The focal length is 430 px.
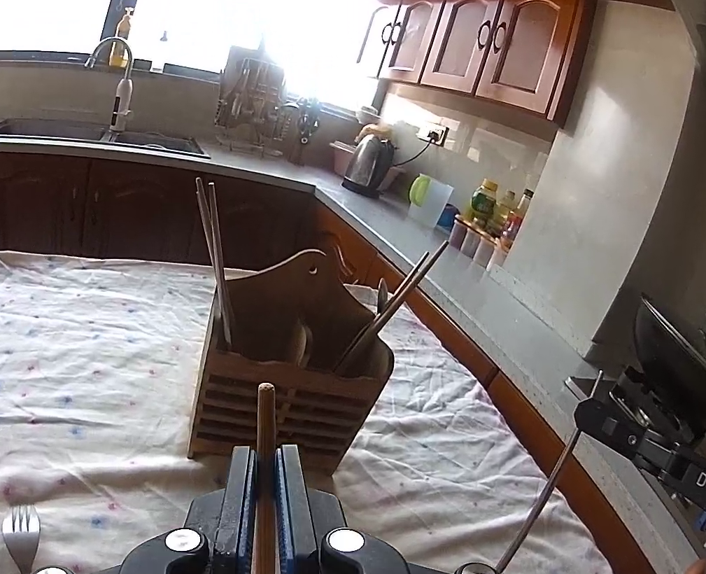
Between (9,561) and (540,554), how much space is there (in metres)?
0.495

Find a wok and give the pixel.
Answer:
[687, 366]

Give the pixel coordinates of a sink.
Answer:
(92, 131)

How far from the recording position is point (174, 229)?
49.73 inches

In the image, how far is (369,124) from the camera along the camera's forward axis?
1.847m

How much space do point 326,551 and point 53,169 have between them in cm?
131.6

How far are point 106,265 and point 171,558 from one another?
580 mm

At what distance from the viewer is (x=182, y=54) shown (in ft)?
5.290

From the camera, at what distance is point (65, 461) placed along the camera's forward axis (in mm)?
266

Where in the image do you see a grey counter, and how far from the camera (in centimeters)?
[484, 302], 91.4 centimeters

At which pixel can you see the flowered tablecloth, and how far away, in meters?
[36,380], 0.324 meters

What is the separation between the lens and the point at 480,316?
31.86 inches

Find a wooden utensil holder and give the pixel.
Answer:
(281, 394)

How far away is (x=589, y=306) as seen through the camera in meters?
0.883

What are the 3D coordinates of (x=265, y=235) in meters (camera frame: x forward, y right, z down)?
(1.402, -0.283, -0.172)

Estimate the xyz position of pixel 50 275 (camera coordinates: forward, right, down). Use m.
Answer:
(0.479, -0.400, -0.028)

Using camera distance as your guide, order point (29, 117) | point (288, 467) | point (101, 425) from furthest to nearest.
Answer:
point (29, 117) > point (101, 425) > point (288, 467)

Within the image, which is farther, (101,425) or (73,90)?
(73,90)

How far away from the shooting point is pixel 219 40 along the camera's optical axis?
1663mm

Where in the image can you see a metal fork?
[20, 537]

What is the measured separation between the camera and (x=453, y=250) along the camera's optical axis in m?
1.255

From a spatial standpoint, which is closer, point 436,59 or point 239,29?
point 436,59

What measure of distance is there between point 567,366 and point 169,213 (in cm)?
114.8
